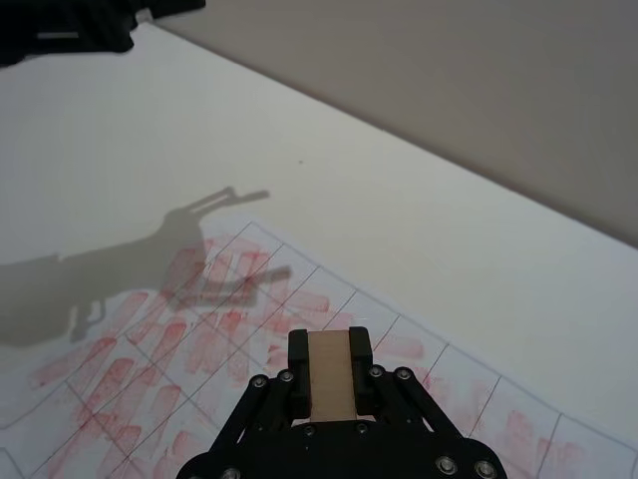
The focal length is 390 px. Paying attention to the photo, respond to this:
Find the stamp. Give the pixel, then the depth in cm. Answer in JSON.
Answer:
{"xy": [329, 374], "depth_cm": 15.0}

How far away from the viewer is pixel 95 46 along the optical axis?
12.2 centimetres

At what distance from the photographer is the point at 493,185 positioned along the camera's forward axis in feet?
1.01

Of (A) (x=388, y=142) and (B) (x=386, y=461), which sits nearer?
(B) (x=386, y=461)

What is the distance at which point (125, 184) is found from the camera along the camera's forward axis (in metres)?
0.35

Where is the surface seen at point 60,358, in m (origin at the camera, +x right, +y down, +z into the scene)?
(-0.160, 0.074, 0.242)

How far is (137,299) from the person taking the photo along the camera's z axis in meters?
0.27

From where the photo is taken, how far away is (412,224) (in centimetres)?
29.1

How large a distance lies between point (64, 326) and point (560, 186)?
0.36 metres

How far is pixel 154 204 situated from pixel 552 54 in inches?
12.03

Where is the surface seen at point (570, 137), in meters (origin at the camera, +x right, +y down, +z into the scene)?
(0.166, -0.067, 0.255)

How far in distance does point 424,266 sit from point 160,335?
177 millimetres

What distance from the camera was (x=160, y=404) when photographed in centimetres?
21.8

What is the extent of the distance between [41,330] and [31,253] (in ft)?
0.26

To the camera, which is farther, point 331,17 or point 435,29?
point 331,17

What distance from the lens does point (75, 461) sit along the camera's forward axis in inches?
7.96

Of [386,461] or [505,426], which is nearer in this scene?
[386,461]

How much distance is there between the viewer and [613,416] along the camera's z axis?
0.654 ft
